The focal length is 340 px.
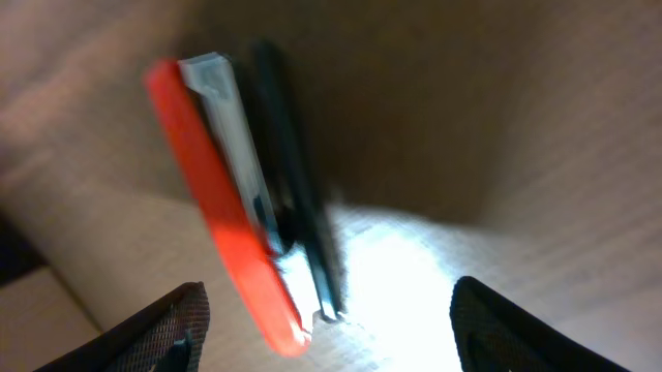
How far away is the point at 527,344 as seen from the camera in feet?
0.198

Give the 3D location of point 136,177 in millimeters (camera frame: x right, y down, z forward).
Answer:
(-75, -3, 130)

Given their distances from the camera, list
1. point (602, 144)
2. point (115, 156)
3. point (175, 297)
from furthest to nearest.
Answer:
point (115, 156), point (602, 144), point (175, 297)

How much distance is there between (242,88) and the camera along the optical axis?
0.381ft

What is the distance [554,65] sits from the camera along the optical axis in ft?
0.338

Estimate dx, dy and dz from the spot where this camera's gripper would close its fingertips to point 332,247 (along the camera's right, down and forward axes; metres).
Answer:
(0.002, -0.011, 0.032)

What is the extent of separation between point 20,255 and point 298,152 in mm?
135

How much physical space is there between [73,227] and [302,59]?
0.118 metres

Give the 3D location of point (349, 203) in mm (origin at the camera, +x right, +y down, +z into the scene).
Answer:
(8, 7, 122)

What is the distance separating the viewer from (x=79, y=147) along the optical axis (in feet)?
0.425

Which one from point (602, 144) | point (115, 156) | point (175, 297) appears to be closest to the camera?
point (175, 297)

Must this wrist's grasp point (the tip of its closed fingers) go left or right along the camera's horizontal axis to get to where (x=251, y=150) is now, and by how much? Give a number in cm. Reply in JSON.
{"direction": "left", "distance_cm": 2.4}

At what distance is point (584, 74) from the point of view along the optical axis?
0.103 m

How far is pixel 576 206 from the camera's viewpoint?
113mm

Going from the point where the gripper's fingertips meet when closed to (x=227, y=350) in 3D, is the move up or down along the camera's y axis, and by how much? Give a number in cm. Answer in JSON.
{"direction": "down", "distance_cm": 3.8}

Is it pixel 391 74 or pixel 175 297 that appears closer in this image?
pixel 175 297

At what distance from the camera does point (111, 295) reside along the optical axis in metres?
0.145

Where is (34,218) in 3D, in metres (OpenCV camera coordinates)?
(-0.124, 0.014, 0.140)

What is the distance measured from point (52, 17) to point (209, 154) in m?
0.081

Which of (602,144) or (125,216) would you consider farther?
(125,216)

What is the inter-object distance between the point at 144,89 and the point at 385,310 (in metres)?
0.123

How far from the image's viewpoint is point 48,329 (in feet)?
0.436

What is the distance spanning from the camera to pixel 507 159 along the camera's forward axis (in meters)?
0.112

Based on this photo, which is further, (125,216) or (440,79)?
(125,216)

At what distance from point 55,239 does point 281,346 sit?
0.358 ft

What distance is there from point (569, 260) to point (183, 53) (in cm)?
15.4

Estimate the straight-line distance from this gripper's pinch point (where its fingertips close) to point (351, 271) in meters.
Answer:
0.035
